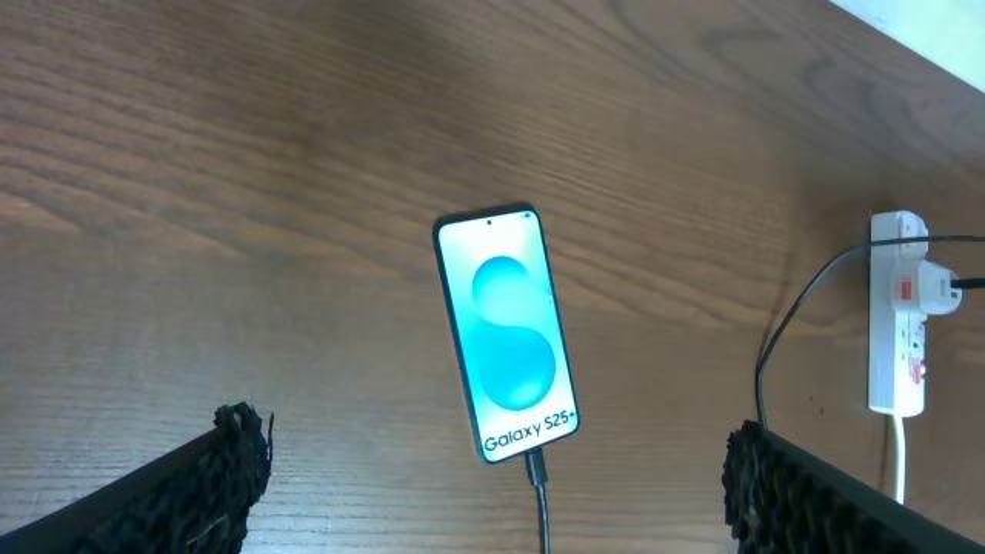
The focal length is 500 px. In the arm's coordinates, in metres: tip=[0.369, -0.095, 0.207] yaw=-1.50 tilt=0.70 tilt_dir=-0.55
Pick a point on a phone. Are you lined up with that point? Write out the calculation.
Phone: pixel (490, 246)
Going straight down, the gripper lands at: (330, 367)
Gap right in the picture: about 0.095 m
Gap up in the picture: about 0.075 m
Picture right, in the arm's axes = (cos(yaw), sin(yaw)) = (cos(-1.50), sin(-1.50)) = (0.071, -0.997)
Picture up, in the arm's axes = (-sin(yaw), cos(yaw)) = (0.997, 0.071)
Move = gap right * picture right + gap up * picture up = 0.095 * (0.071, -0.997) + 0.075 * (0.997, 0.071) = (0.082, -0.089) m
Goal = tip + move = (0.369, -0.095) + (0.082, -0.089) = (0.451, -0.184) m
Distance to move = sqrt(0.082^2 + (-0.089)^2) = 0.121 m
Lined up (within 0.02 m)? 0.121 >= 0.02, so no
